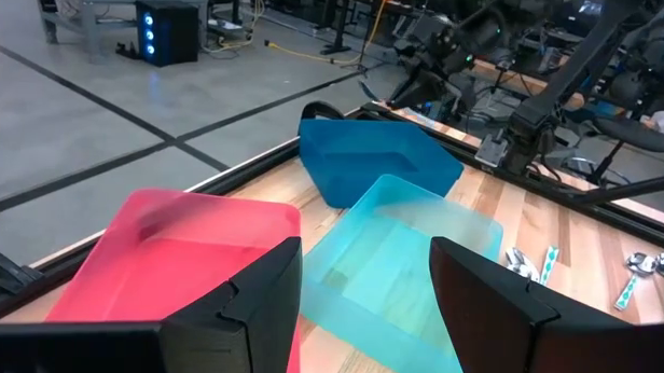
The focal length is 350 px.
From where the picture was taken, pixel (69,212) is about 152.2 cm away.
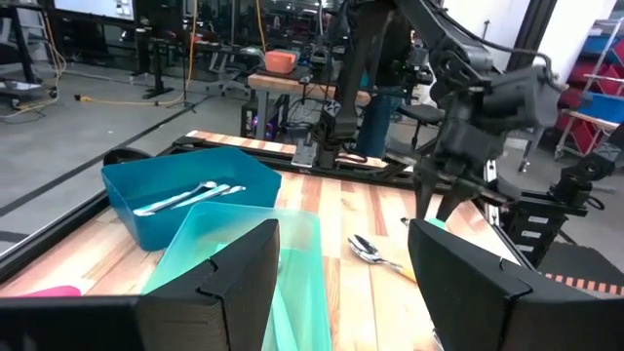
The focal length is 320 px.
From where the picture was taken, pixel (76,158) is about 237.4 cm away.
